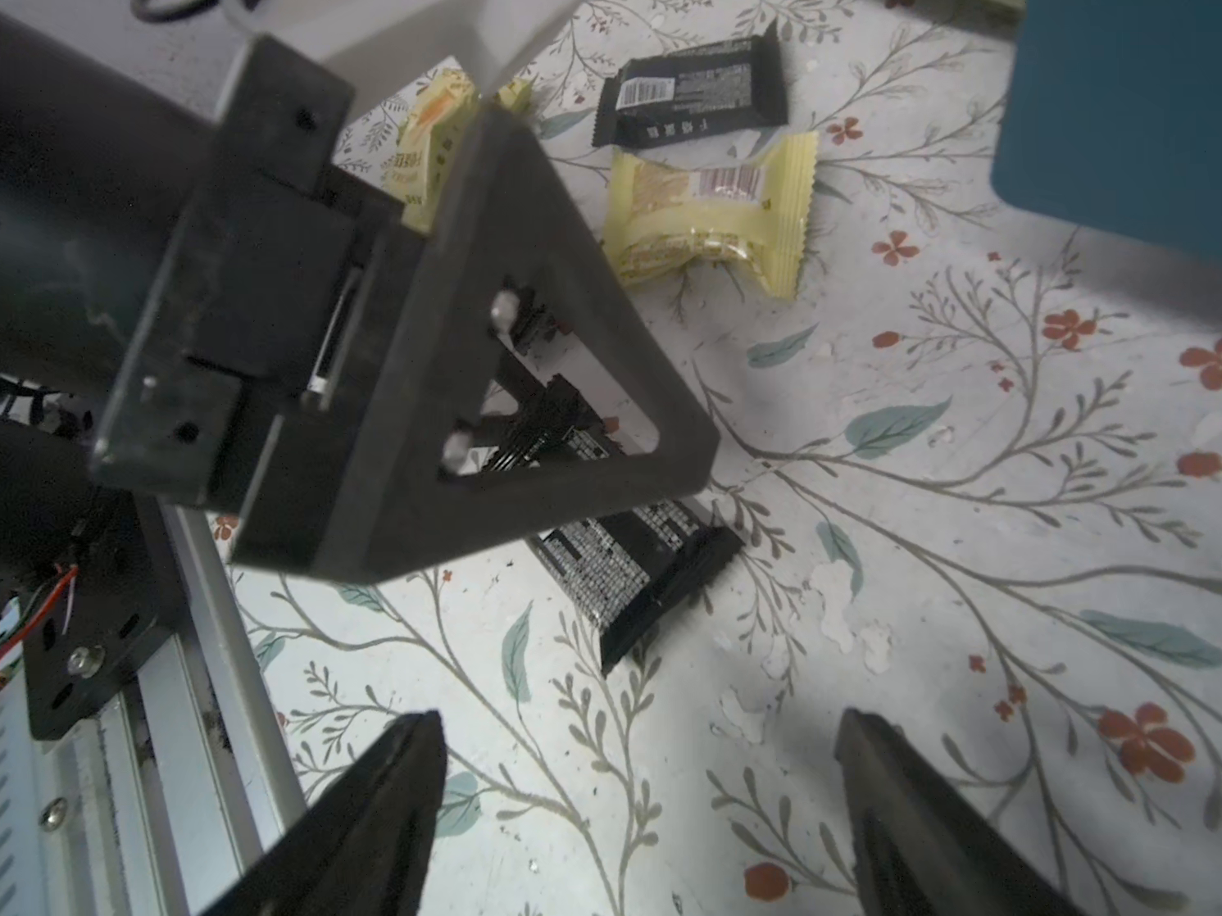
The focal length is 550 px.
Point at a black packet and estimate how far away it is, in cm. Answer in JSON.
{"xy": [685, 94], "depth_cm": 24.6}
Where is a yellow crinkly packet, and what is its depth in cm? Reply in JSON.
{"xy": [729, 214], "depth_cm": 19.0}
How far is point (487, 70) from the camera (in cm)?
14.0
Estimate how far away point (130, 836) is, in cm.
19.8
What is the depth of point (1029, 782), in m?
0.127
